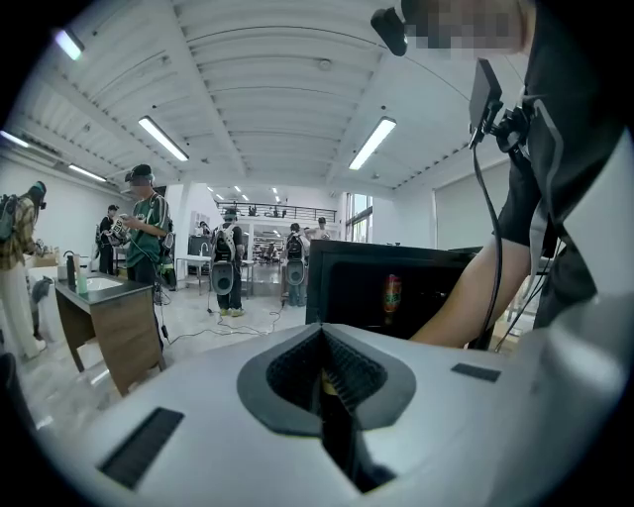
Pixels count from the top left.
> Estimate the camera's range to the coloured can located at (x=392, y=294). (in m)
The coloured can located at (x=392, y=294) lies at roughly 0.39 m from the camera.
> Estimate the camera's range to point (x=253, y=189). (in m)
Point (x=253, y=189) lies at roughly 4.02 m from the camera.
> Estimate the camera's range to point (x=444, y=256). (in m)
Point (x=444, y=256) lies at roughly 0.23 m from the camera.
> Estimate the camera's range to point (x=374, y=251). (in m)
Point (x=374, y=251) lies at roughly 0.23 m from the camera.
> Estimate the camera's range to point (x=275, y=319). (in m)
Point (x=275, y=319) lies at roughly 2.07 m from the camera.
